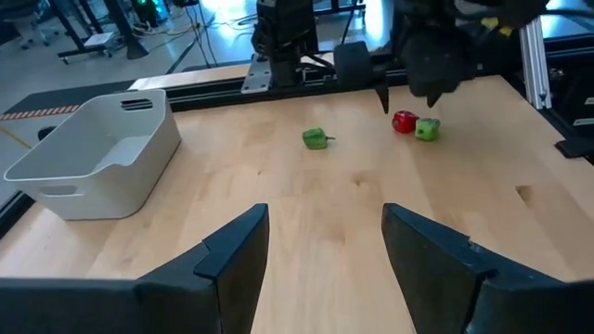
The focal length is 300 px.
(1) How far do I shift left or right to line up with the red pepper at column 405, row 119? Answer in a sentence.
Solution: For the fingers to line up with the red pepper at column 405, row 119, the hand should shift 5.3 inches right.
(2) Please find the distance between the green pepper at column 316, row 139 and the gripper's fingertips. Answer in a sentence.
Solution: From the end effector fingertips to the green pepper at column 316, row 139 it is 12.3 inches.
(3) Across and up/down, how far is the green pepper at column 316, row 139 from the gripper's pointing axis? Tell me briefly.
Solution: Shift 0.5 inches right and 1.8 inches down.
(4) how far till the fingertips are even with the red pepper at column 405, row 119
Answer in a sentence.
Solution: Along the tool axis, the red pepper at column 405, row 119 sits beyond the tool tip by 12.4 inches.
